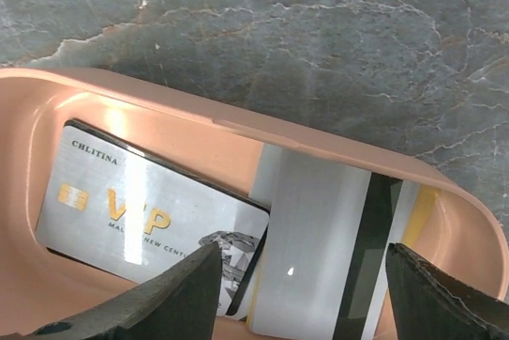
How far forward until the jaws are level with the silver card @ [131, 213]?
~1.8 centimeters
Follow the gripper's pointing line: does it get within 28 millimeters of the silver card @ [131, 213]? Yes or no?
no
